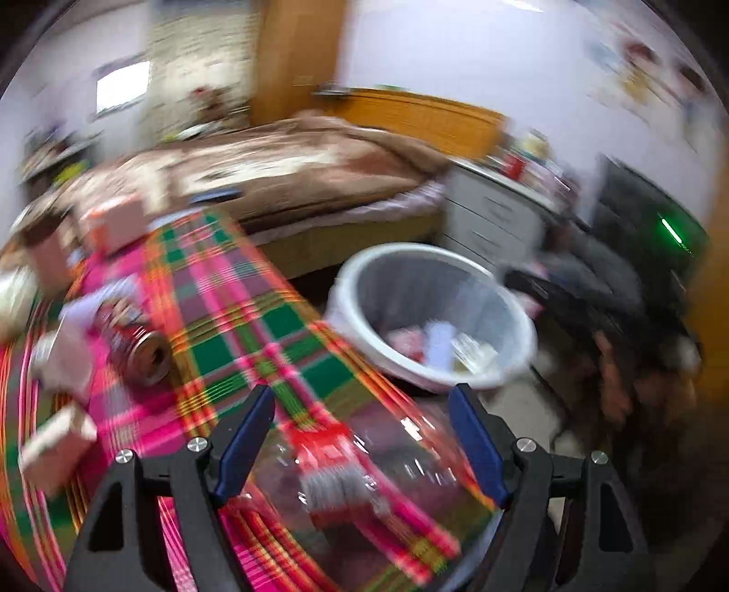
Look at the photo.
Question: Would you say the point at <480, 111> is behind the plaid table at pixel <237, 328>, depth-wise, from the camera's view? (yes/no)
Answer: Yes.

Question: whats closer to the camera the point at <240, 165> or the point at <241, 222>
Use a full sentence.
Answer: Between the point at <240, 165> and the point at <241, 222>, the one closer to the camera is the point at <241, 222>.

Question: Find the depth of the point at <310, 108>. Measure in m. A rough figure will do. Use a full sentence.
Answer: Relative to the camera, the point at <310, 108> sits at a depth of 1.66 metres.

Question: the depth at the point at <463, 229>? Measure in m. A rough figure will do. Tell me briefly.
Answer: The point at <463, 229> is at a depth of 0.94 metres.

Question: Please estimate how far the point at <480, 111> lies from the point at <310, 108>. Measure in m. A rough figure will do. Use a full sentence.
Answer: The real-world distance between the point at <480, 111> and the point at <310, 108> is approximately 1.31 metres.

